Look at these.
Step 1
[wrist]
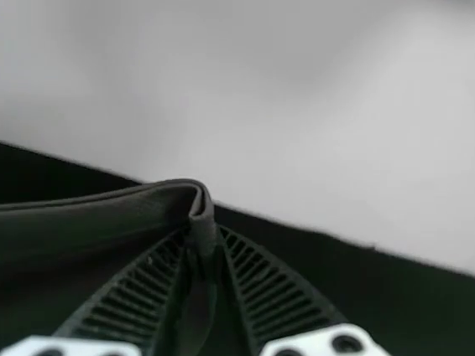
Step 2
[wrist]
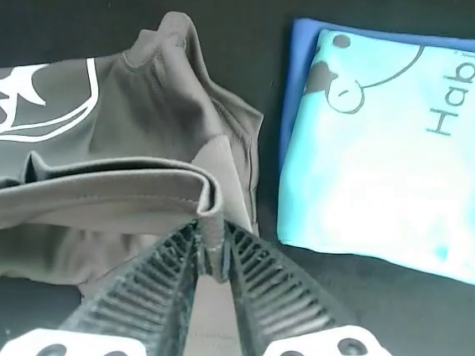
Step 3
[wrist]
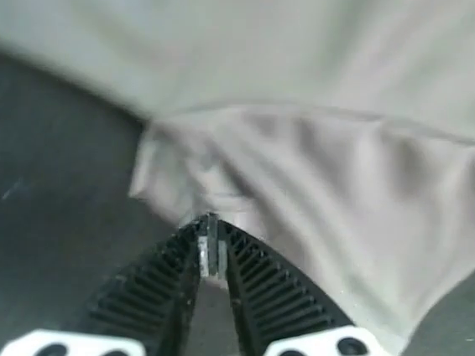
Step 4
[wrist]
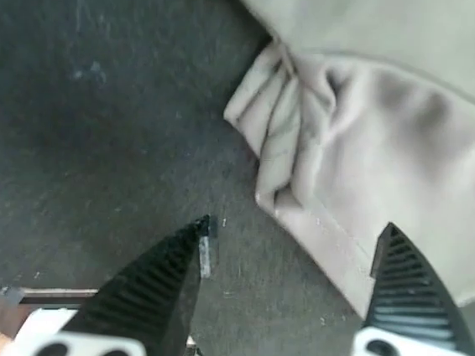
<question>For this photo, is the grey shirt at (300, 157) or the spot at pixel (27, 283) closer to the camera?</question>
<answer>The grey shirt at (300, 157).</answer>
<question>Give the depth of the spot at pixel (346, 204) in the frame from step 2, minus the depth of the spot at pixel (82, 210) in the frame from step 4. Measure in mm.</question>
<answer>72 mm.</answer>
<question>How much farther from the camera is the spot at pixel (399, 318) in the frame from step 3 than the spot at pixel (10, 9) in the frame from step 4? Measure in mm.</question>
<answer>54 mm.</answer>
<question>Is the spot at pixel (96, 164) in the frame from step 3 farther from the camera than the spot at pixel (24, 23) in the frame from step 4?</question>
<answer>Yes.</answer>
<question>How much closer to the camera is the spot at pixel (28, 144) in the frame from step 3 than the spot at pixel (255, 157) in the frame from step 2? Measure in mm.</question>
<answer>131 mm.</answer>
